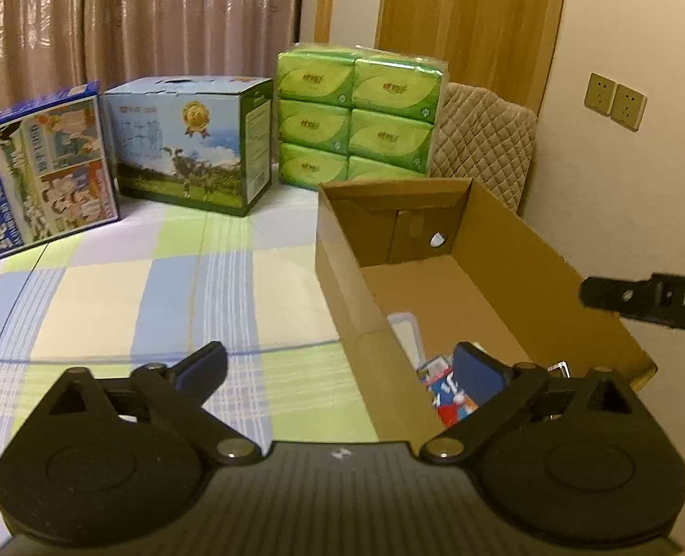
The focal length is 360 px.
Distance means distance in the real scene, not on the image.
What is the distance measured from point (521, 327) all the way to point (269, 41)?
141.3cm

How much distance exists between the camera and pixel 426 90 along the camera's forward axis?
458 millimetres

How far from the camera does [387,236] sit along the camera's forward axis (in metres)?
0.46

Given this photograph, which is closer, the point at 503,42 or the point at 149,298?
the point at 149,298

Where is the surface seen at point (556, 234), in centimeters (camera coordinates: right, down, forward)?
(58.2, -11.1, 84.1)

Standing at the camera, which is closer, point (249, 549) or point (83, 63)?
point (249, 549)

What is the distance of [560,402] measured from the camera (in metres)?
0.08

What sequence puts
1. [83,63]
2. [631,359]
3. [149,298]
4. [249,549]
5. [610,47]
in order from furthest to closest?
[83,63] → [610,47] → [149,298] → [631,359] → [249,549]

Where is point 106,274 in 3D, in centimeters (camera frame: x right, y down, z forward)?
(-33.0, -0.1, 42.2)

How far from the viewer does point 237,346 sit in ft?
1.22

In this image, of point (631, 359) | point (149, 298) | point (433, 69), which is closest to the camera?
point (631, 359)

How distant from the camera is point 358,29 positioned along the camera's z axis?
662 millimetres

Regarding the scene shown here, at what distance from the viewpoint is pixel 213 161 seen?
0.49 metres

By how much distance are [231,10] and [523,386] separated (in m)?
1.48

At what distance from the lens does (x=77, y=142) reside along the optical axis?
392 millimetres

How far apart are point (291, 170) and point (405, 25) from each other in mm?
383

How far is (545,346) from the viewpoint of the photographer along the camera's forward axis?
0.36 metres

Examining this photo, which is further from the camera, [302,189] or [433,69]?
[302,189]

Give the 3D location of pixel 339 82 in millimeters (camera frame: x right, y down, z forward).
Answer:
(-4, -300, 494)

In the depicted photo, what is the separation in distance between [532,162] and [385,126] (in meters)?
0.61

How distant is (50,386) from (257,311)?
10.70 inches

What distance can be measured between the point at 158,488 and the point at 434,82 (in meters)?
0.54

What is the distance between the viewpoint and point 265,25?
1164 mm
